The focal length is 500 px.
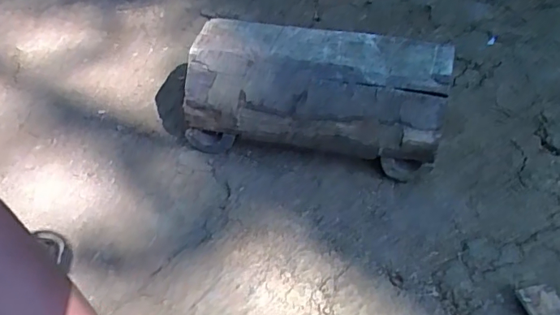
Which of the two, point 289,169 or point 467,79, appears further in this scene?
point 467,79

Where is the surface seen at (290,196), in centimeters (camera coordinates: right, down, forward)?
(1.1, 4.3, 55.6)

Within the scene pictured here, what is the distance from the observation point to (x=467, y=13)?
79.4 cm

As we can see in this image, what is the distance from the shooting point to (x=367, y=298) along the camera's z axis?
463 millimetres

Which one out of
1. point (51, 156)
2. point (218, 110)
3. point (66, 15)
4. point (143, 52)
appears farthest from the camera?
point (66, 15)

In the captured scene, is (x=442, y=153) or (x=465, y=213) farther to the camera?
(x=442, y=153)

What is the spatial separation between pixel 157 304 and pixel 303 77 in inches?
10.62

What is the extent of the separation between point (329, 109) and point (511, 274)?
0.239 meters

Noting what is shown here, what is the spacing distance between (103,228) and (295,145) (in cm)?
23.3

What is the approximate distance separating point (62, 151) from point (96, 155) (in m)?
0.045

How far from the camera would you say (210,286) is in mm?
477

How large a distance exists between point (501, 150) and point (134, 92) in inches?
19.36

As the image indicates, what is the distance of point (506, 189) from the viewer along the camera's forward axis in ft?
1.825

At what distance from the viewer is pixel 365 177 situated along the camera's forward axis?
1.853ft

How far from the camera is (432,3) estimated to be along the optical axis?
0.818m

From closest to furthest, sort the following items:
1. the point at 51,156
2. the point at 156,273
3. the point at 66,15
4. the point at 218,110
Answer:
the point at 156,273 → the point at 218,110 → the point at 51,156 → the point at 66,15

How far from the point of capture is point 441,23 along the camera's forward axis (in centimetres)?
77.1

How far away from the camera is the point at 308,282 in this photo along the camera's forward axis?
0.479 metres

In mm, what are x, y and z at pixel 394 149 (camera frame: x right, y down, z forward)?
(121, -8, 535)

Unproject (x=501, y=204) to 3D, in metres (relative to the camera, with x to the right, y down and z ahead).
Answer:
(0.239, 0.050, 0.543)

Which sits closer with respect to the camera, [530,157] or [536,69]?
[530,157]

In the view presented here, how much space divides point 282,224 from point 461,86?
32.7 centimetres

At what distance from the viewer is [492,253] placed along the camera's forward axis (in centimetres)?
49.8
